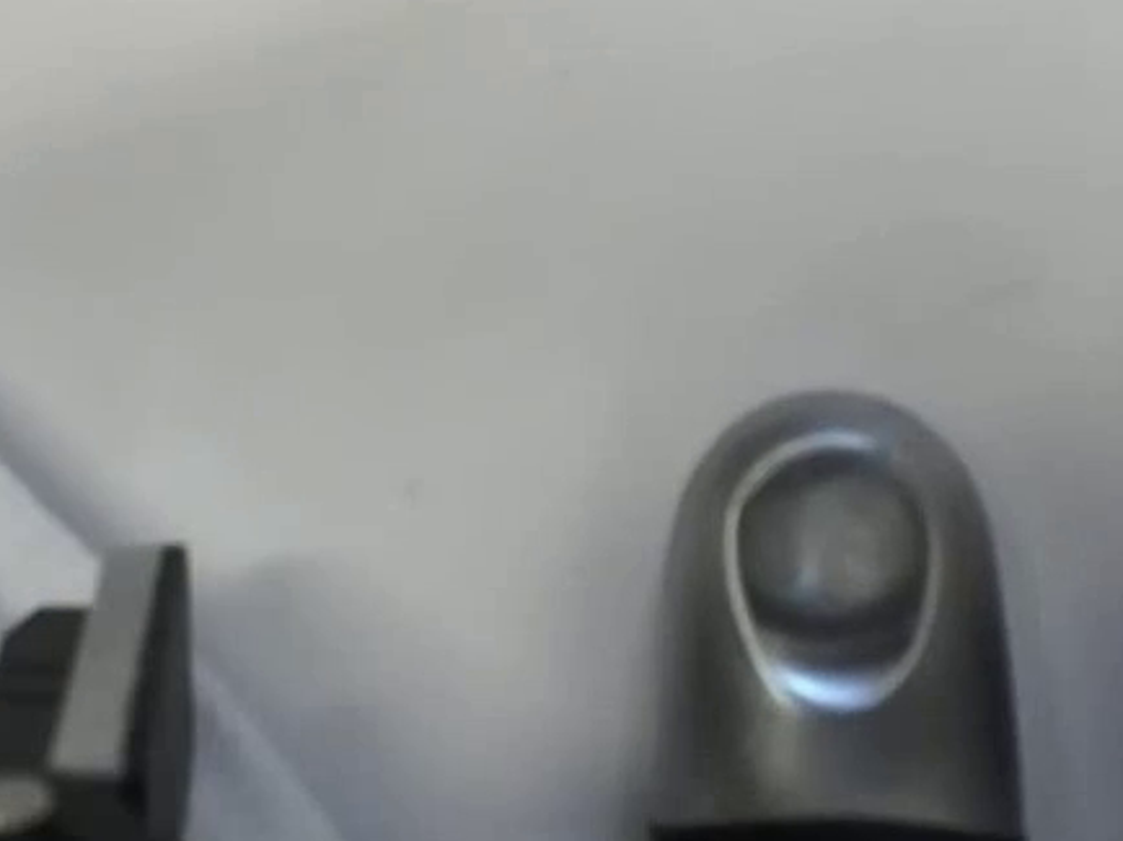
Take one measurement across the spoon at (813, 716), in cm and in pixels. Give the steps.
Physical size ≈ 2.8 cm
Edge pixels: (661, 716), (1013, 716)
Size in the image = 1013 − 661 = 352 px
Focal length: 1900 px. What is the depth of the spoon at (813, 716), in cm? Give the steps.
Depth = focal length × physical size ÷ size in the image = 1900 × 2.8 ÷ 352 = 15.1 cm
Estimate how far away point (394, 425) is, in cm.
18.2
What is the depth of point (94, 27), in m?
0.183
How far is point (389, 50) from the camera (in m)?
0.177
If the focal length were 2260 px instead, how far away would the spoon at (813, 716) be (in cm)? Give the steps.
Depth = focal length × physical size ÷ size in the image = 2260 × 2.8 ÷ 352 = 18.0 cm
